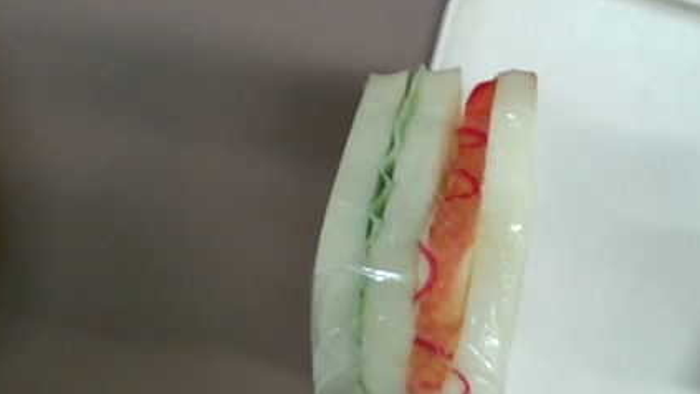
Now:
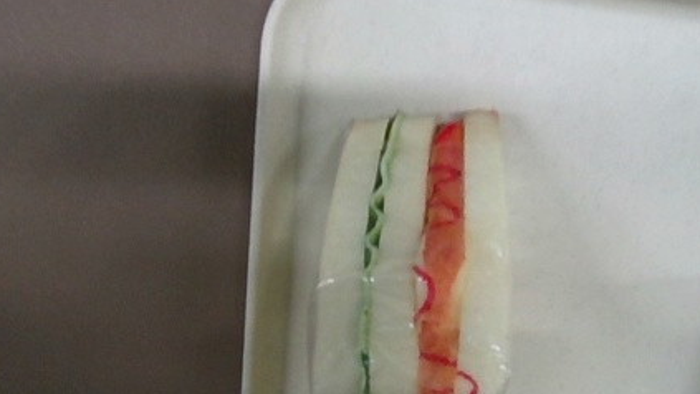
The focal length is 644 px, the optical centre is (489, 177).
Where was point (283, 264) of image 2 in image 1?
hidden
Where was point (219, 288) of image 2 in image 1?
hidden
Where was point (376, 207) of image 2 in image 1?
moved
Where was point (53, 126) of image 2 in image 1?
[279, 45]
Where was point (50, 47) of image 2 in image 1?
out of view
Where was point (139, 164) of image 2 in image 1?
[334, 83]
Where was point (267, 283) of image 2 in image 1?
hidden
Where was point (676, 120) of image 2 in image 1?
out of view
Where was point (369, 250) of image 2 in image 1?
moved
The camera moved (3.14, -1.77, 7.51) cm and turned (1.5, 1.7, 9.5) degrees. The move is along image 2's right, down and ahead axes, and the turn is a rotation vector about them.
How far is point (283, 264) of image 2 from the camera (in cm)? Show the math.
In image 1: hidden, so can't triangulate
Depth ≈ 21.5 cm
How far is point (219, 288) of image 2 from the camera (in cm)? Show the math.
In image 1: hidden, so can't triangulate
Depth ≈ 21.7 cm
